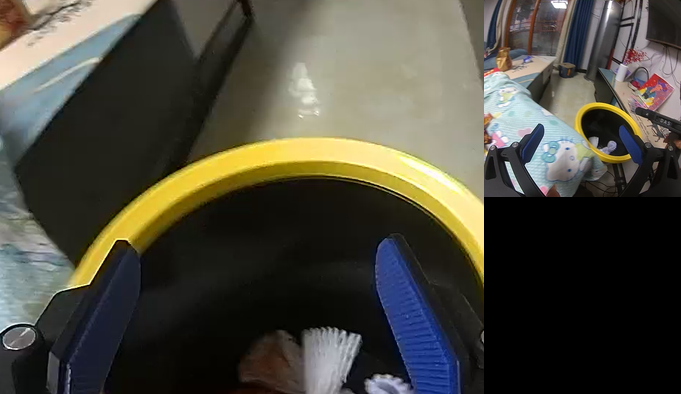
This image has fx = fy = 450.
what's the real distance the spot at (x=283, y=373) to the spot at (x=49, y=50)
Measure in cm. 80.8
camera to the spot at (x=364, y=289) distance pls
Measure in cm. 37.9
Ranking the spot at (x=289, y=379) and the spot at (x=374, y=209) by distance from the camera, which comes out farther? spot at (x=289, y=379)
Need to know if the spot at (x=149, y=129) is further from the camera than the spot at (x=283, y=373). Yes.
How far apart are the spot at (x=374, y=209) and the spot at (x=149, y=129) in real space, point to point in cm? 74.4
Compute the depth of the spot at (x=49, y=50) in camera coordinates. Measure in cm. 88.0
